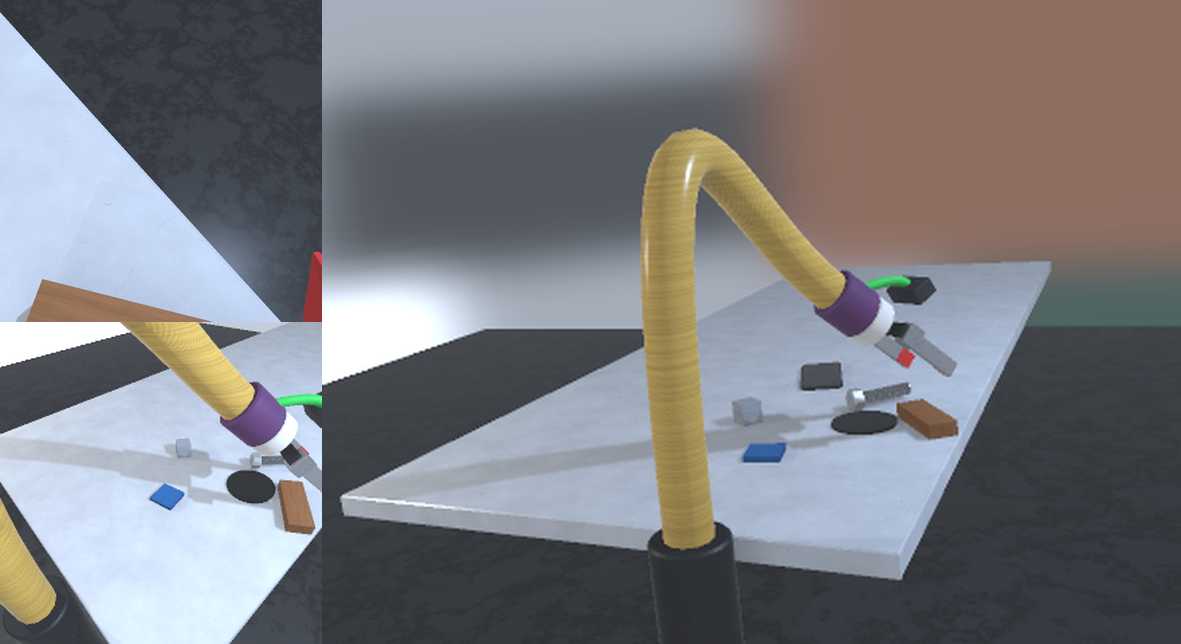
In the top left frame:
### Next: depth of the point at (311,21) minus depth of the point at (123,137). In m, please.
It's 0.30 metres deeper.

### Please compute the straight-line distance between the point at (123,137) and the point at (305,223). In m, please.
My estimate is 0.62 metres.

### What depth does the camera see the point at (305,223) at in m?
The point at (305,223) sits about 1.12 metres away.

### Distance of the point at (107,97) from the lens in m?
Approximately 1.30 metres.

### Based on this photo, what's the distance between the point at (264,262) and the point at (209,128) in m?
roughly 0.46 metres

### From the camera, how far is the point at (212,205) in m?
About 1.13 metres.

### Which of the point at (264,262) and the point at (209,128) is at the greater distance from the camera?
The point at (209,128) is further away.

### The point at (212,205) to the point at (107,97), how far in m?
0.51 metres or so.

